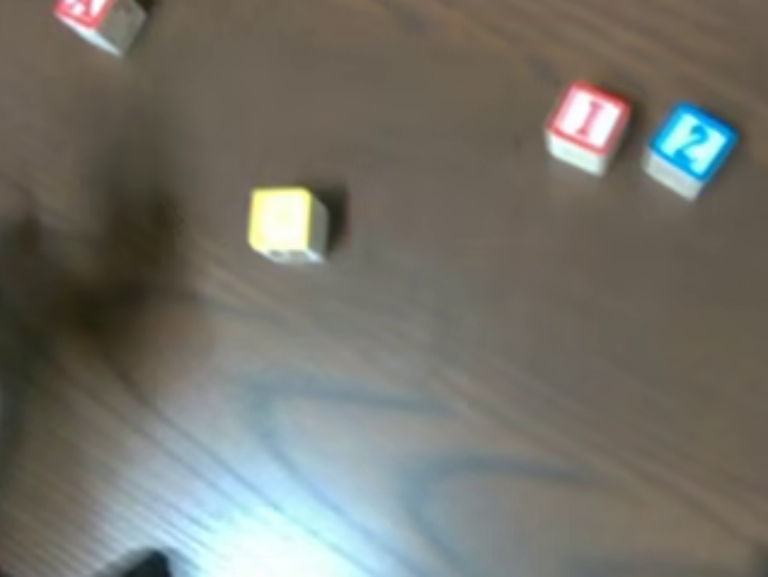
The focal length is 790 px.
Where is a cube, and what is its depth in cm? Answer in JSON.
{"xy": [589, 120], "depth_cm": 38.4}
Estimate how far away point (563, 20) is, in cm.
42.5
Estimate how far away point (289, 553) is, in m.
0.40
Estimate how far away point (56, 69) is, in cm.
46.6
